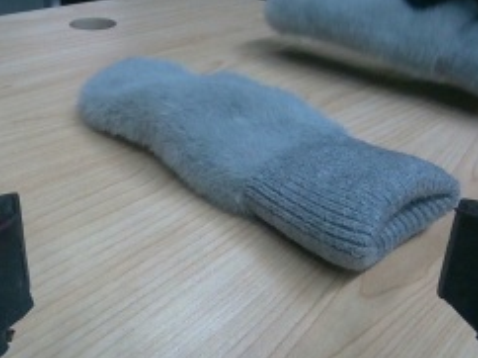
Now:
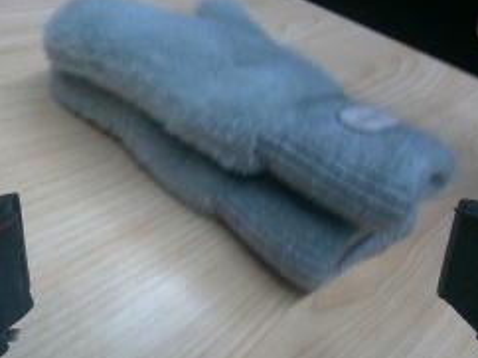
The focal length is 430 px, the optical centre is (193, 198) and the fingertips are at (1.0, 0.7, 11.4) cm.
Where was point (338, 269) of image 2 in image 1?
[383, 252]
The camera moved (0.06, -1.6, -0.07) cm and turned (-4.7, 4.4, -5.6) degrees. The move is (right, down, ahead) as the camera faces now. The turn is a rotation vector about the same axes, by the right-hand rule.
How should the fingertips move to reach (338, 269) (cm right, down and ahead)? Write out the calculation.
Match in image 1: (383, 252)
Lens distortion: small
Corrected for the turn = (383, 252) rotated by (4.7, -4.4, 5.6) degrees = (339, 231)
Parallax in y = 231 - 269 = -38 px
Pixels from centre = 231 - 198 = 33 px
Depth = (focal length * move down - pixels from centre * move ahead) / parallax = (430 * (-1.6) - 33 * (-0.07)) / (-38) = (-688 - (-2.31)) / (-38) = -685.69 / (-38) = 18.0 cm
Right of the camera = (x - centre x) * depth / focal length = (338 - 193) * 18.0 / 430 = 6.1 cm
Down from the camera = (y - centre y) * depth / focal length = (269 - 198) * 18.0 / 430 = 3.0 cm
Offset = (right, down, depth) - fingertips = (6.1, 3.0, 18.0) - (1.0, 0.7, 11.4) = (5.1, 2.3, 6.6) cm
Between the fingers? no
